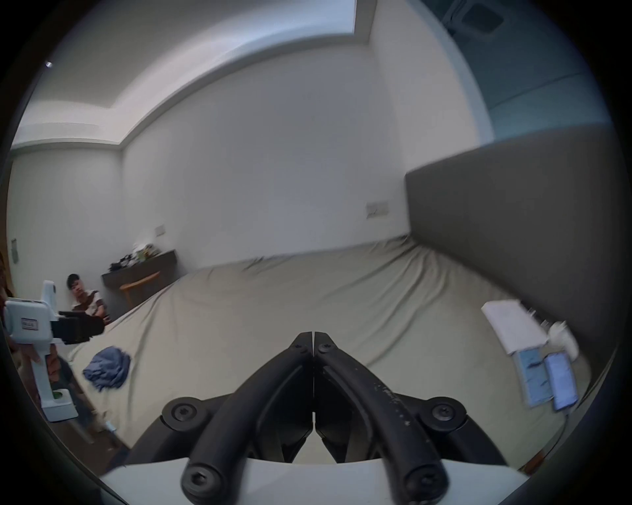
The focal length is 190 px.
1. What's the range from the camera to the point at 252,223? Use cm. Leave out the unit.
150.0
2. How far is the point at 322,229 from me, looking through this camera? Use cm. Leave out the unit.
146.8
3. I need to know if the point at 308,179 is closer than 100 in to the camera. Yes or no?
yes
